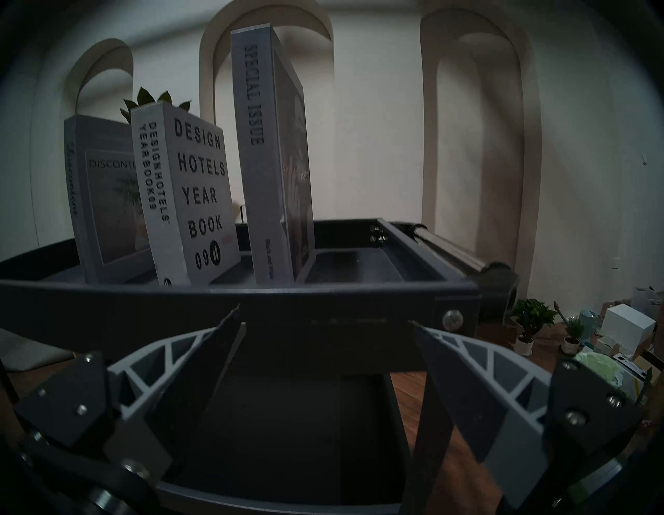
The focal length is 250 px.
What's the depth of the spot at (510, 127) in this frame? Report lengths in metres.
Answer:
Approximately 1.494 metres.
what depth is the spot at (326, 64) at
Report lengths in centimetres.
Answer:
I'd estimate 144.3 centimetres.
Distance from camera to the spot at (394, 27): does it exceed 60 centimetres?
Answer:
Yes.
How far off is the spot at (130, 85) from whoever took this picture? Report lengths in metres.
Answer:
1.463 metres from the camera.
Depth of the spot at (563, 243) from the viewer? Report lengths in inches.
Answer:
Depth: 58.3 inches.
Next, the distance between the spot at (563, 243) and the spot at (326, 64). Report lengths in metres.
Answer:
About 1.956 metres.
